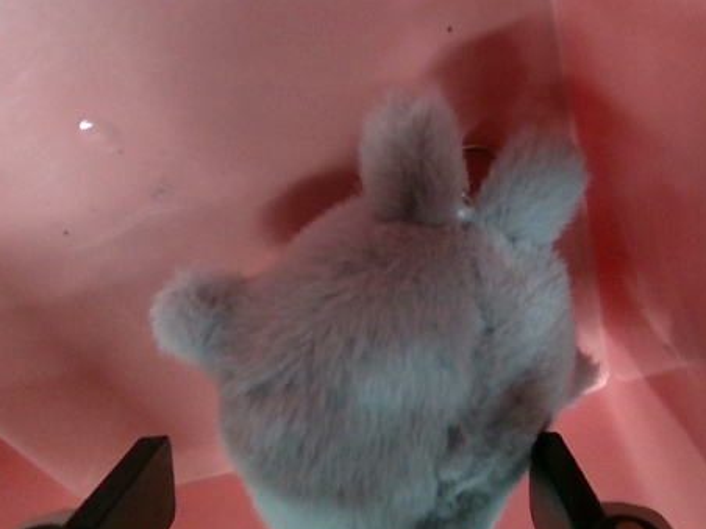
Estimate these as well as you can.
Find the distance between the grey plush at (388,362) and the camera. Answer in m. I'd say 0.12 m.
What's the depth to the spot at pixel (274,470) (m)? That's 0.12 m.
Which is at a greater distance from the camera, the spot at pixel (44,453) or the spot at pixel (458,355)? It's the spot at pixel (44,453).
